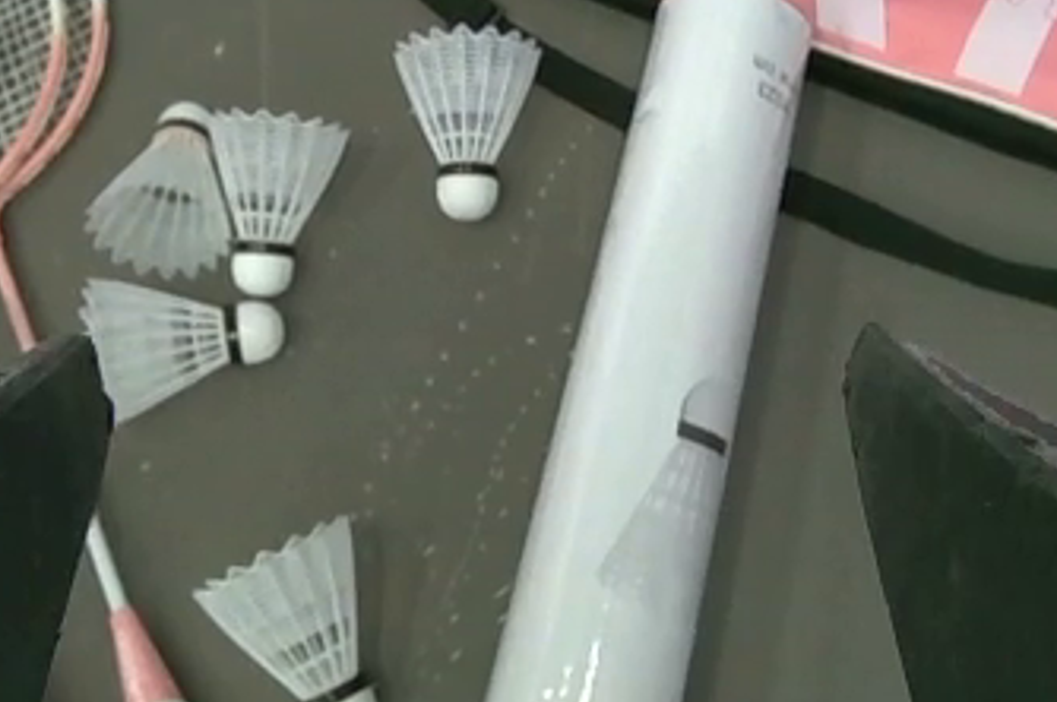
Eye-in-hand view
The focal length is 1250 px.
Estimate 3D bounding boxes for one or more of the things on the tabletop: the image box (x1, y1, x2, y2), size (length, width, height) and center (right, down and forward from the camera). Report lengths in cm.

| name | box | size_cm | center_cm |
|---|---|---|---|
| white shuttlecock | [396, 25, 541, 221] | [7.7, 5.7, 4.7] | [-3.2, -10.0, 54.2] |
| white shuttlecock | [212, 111, 348, 297] | [7.6, 5.6, 4.6] | [-11.9, -6.8, 54.9] |
| white shuttlecock | [85, 101, 231, 278] | [7.8, 5.5, 4.6] | [-15.6, -7.3, 55.8] |

